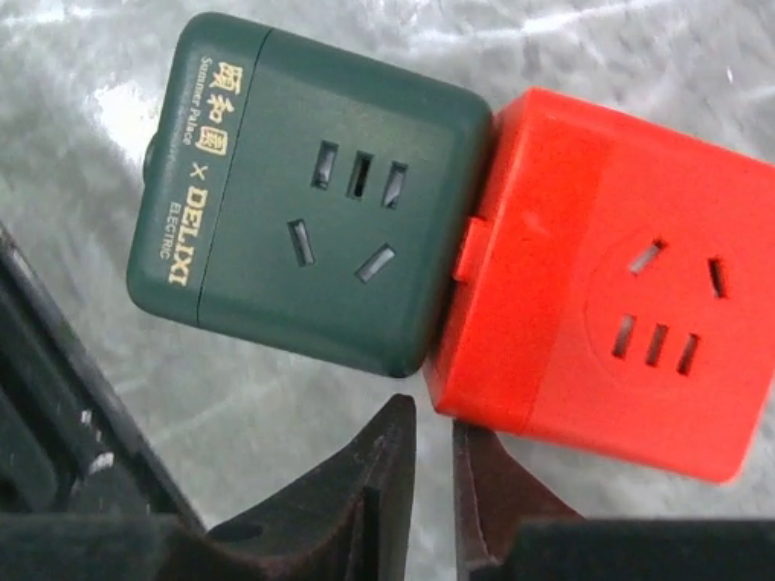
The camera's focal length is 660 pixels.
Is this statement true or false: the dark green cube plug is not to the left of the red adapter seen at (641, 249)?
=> false
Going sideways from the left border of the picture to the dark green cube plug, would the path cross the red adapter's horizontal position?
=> no
